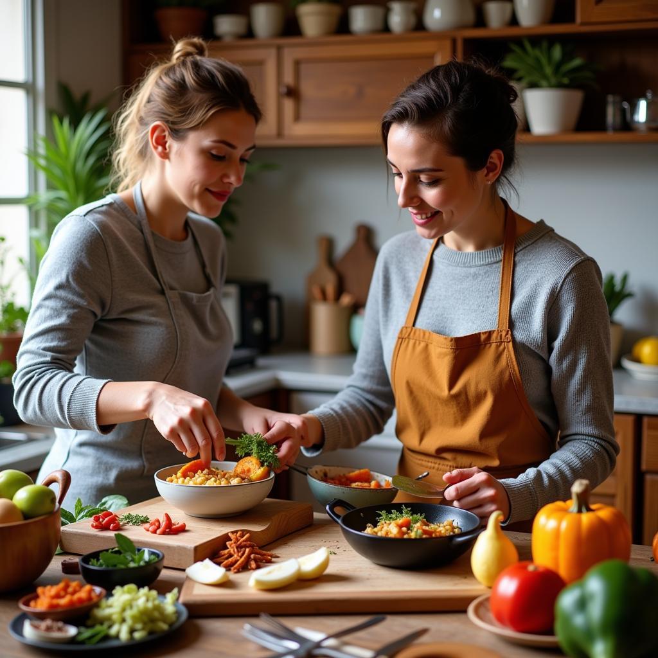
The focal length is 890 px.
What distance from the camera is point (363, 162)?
379cm

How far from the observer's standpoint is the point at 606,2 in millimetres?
2992

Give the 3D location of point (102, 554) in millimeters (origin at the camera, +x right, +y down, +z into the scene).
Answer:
(-332, 331, 1311)

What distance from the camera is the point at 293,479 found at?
342 centimetres

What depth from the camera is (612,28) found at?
9.87ft

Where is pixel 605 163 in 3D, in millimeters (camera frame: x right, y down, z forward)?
(1067, -638, 3445)

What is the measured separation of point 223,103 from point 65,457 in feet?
2.77

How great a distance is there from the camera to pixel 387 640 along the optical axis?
1163 mm

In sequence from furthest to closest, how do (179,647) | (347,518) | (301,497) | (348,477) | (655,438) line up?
(301,497) > (655,438) > (348,477) > (347,518) > (179,647)

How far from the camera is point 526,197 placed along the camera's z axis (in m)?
3.54

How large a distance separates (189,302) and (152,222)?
0.65 feet

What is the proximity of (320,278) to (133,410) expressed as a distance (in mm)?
2327

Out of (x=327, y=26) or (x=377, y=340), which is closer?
(x=377, y=340)

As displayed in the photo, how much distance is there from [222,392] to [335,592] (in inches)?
35.6

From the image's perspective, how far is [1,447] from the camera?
267 centimetres

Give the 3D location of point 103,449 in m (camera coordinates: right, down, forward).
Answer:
(-0.49, 0.26, 1.93)

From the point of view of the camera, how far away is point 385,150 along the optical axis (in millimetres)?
1934

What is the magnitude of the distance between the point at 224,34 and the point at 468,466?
2.41 m

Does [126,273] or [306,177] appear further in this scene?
[306,177]

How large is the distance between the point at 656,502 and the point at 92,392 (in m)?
1.96

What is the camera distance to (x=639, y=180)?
11.2 ft

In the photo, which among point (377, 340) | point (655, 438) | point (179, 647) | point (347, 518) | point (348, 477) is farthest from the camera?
point (655, 438)

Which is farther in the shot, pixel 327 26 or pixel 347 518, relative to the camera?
pixel 327 26
